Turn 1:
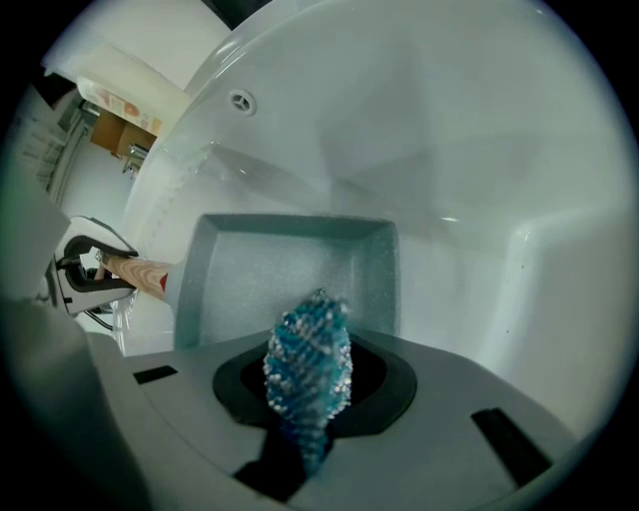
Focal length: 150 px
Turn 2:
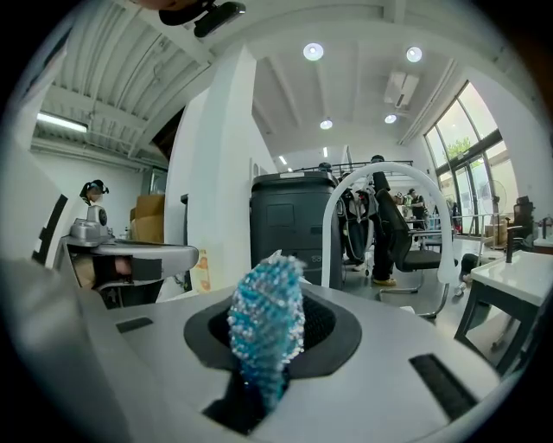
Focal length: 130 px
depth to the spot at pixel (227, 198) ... 542 millimeters
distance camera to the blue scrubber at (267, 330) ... 57 millimeters
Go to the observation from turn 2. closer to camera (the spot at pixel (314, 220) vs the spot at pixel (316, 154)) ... The spot at pixel (314, 220)
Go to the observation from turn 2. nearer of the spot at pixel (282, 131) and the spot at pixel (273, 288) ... The spot at pixel (273, 288)
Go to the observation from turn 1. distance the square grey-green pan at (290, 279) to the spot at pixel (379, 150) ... 134 millimeters
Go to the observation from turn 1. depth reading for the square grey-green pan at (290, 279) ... 147 millimeters
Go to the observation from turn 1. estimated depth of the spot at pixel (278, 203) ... 184 millimeters
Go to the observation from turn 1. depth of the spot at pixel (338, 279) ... 144 millimeters
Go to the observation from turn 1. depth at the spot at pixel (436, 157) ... 71 millimeters
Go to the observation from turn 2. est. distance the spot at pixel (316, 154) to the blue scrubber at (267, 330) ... 6215 millimeters
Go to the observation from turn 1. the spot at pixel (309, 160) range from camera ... 130 millimeters
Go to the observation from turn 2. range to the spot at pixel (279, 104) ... 3689 millimeters
